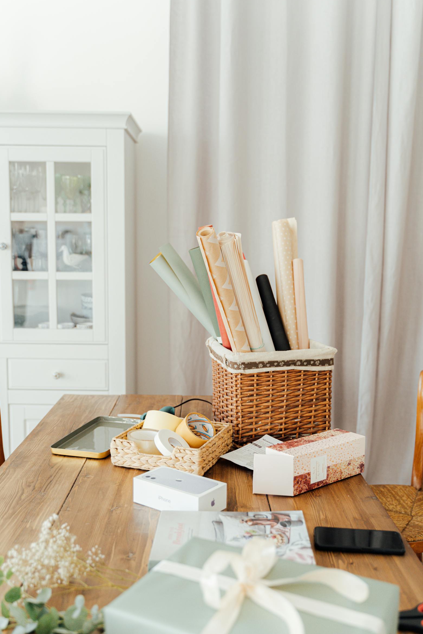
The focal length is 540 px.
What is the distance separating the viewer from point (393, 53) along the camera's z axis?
229 cm

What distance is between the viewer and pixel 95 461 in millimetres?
1087

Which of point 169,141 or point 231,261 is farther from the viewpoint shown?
point 169,141

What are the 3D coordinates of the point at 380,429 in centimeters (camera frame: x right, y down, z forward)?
(77, 51, 248)

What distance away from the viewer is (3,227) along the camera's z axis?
7.07 ft

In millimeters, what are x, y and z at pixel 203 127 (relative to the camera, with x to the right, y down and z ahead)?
(-35, -817, 2349)

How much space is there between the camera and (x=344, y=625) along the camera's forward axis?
47 cm

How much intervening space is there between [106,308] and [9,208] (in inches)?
21.4

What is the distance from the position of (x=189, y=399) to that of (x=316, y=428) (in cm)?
46

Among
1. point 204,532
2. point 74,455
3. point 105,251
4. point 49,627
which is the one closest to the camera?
point 49,627

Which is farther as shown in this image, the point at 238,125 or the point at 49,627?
the point at 238,125

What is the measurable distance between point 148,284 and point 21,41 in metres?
1.22

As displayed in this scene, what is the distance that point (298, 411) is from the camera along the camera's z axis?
1193mm

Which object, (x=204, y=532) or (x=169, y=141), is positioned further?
(x=169, y=141)

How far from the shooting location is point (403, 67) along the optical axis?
227 centimetres

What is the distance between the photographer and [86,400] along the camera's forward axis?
1.52 metres

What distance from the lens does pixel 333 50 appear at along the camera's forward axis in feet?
7.44

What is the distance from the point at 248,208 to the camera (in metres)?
2.40

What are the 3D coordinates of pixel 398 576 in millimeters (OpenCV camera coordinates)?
(238, 331, 693)

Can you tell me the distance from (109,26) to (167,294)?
1.23m

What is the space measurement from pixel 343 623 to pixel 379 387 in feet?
6.82

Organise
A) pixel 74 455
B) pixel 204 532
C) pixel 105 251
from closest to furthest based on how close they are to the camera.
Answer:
pixel 204 532 → pixel 74 455 → pixel 105 251

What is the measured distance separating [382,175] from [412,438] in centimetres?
119
